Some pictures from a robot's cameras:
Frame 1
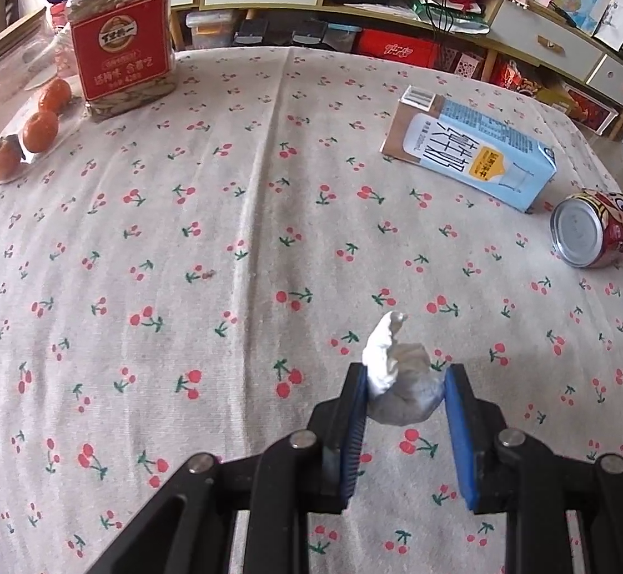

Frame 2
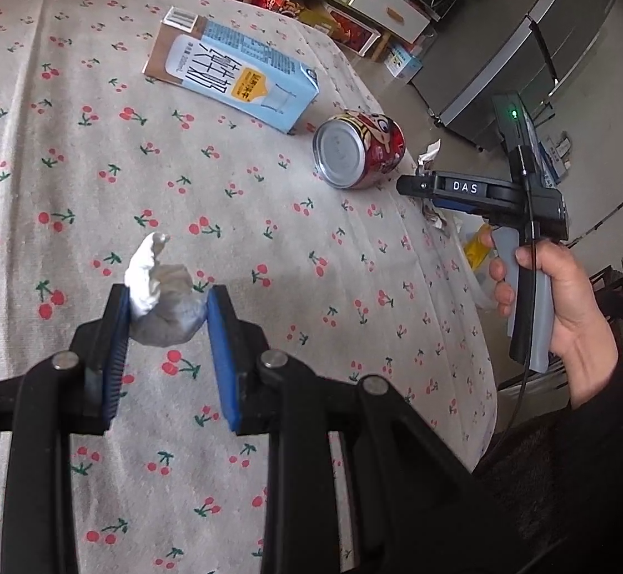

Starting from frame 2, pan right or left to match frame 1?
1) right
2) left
2
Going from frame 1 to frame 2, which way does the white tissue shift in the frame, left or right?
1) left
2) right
1
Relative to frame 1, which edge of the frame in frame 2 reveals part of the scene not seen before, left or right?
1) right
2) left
1
